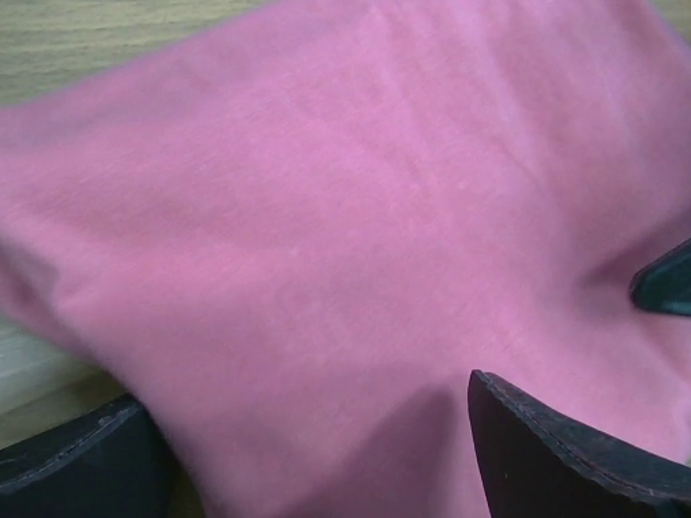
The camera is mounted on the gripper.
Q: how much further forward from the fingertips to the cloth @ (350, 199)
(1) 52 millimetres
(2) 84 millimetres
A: (1) 52 millimetres
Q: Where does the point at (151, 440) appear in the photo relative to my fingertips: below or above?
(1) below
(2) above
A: (1) below
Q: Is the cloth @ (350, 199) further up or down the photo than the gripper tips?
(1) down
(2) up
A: (2) up
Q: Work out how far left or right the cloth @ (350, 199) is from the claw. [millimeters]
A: right 6 millimetres
